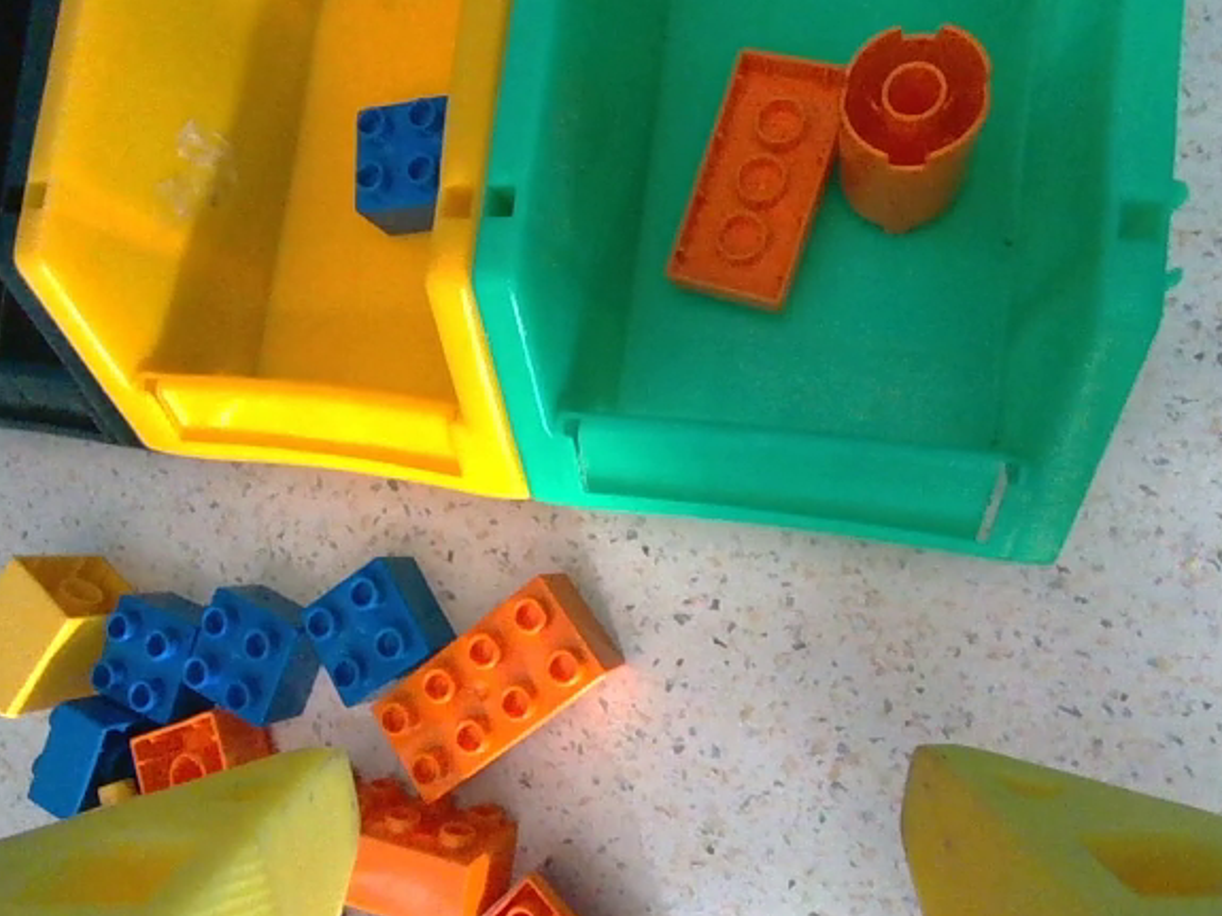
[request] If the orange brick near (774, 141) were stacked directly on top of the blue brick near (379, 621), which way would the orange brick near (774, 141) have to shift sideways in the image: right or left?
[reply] left
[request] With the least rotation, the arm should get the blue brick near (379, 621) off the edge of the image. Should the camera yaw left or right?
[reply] right
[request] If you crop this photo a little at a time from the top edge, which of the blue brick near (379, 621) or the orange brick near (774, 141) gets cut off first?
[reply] the orange brick
